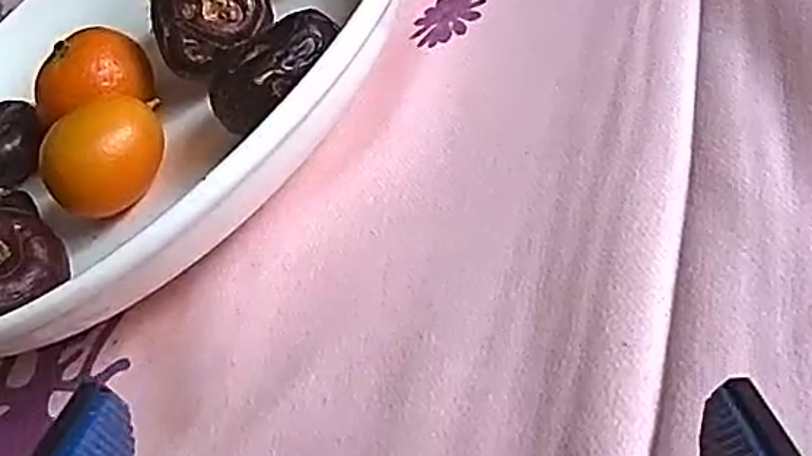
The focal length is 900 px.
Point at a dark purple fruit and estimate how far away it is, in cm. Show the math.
Pixel: (255, 76)
Edge pixels: (217, 117), (321, 12)
Size in the image = √((321 - 217)² + (117 - 12)²) = 148 px
True size ≈ 4.1 cm
Depth = focal length · true size / size in the image = 900 · 4.1 / 148 = 24.9 cm
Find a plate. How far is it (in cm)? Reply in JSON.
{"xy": [215, 181], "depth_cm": 20.8}
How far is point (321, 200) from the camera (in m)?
0.243
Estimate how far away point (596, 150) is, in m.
0.206
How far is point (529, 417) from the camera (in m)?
0.167
